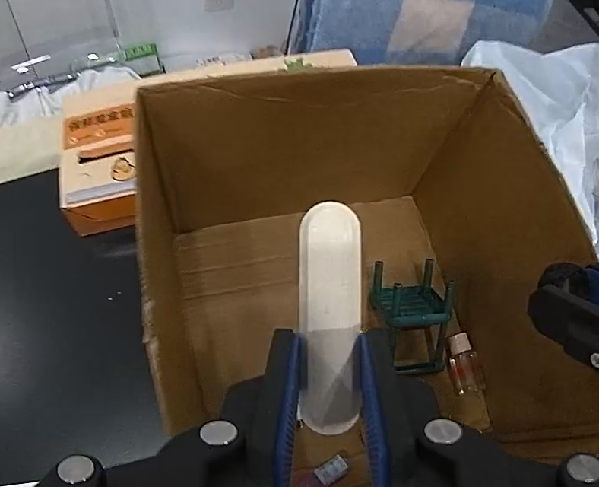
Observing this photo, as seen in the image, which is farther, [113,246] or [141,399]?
[113,246]

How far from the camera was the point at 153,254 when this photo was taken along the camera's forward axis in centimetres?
25.9

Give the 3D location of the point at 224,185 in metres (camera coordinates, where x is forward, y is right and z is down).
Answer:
(0.397, -0.065, -0.050)

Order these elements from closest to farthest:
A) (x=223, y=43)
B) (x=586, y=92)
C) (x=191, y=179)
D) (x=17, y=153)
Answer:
(x=191, y=179) → (x=586, y=92) → (x=17, y=153) → (x=223, y=43)

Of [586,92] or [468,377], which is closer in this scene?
[468,377]

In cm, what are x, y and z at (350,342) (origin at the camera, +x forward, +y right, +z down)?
(12.2, 1.3, 2.6)

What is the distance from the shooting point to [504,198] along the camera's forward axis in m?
0.350

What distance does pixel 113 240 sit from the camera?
1.494 feet

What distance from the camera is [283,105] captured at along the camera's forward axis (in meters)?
0.316

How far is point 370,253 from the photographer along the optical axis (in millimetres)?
471

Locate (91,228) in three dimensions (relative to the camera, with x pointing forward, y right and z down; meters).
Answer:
(0.444, -0.212, -0.013)

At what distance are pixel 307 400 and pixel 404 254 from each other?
369mm

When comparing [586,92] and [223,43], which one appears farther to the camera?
[223,43]

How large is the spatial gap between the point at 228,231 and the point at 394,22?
0.419 m

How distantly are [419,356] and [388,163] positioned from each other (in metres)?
0.187

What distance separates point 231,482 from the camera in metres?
0.071

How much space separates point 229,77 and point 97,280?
0.265 metres

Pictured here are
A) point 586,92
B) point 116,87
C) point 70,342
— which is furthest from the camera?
point 586,92

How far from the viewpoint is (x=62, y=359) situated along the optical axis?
40.2 cm

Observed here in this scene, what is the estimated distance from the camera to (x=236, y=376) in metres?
0.406

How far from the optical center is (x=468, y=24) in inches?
25.84

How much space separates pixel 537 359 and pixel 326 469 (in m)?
0.198
